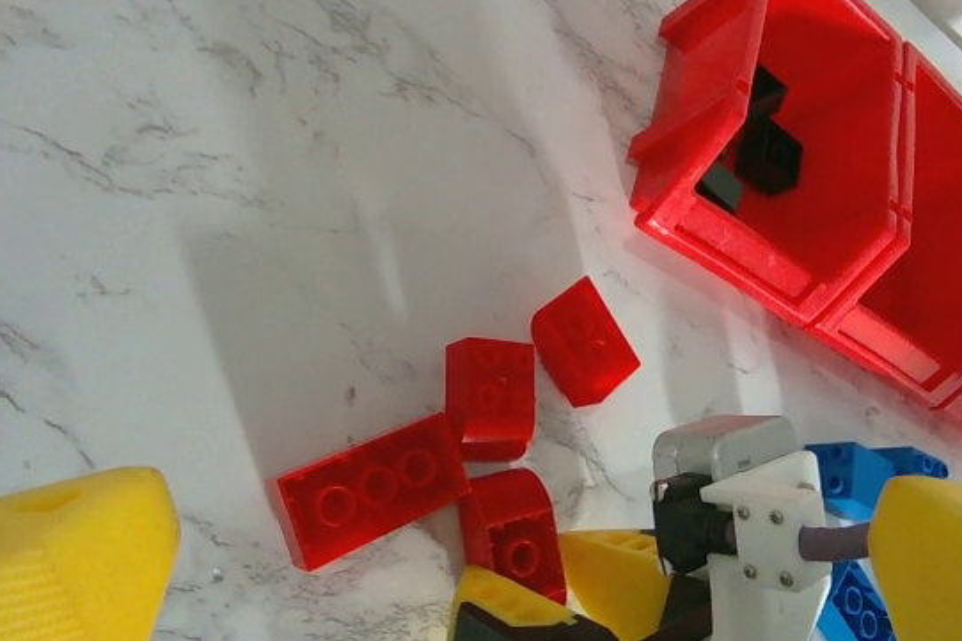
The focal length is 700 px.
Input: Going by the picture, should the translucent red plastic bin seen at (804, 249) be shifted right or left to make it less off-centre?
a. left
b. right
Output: a.
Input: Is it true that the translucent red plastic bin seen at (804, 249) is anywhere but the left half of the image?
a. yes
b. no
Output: a.
